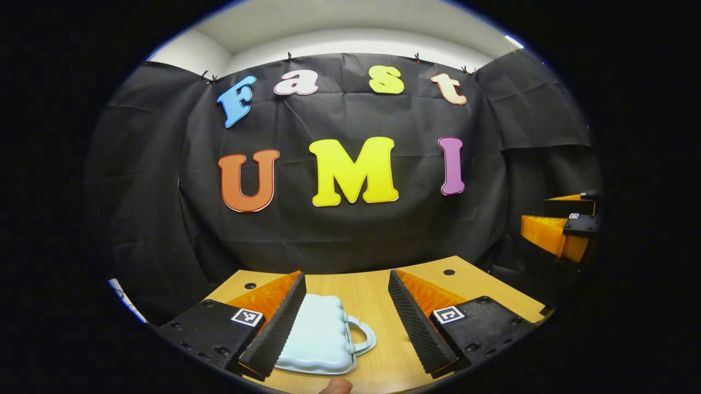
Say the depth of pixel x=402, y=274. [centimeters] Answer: about 12.9 cm
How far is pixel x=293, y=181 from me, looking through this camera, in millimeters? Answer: about 664 mm
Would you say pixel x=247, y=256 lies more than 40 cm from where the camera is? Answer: yes
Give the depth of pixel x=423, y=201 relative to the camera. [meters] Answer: about 0.677 m
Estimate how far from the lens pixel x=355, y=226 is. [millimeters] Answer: about 672 mm
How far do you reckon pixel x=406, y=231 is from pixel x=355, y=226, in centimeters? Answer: about 21.5 cm
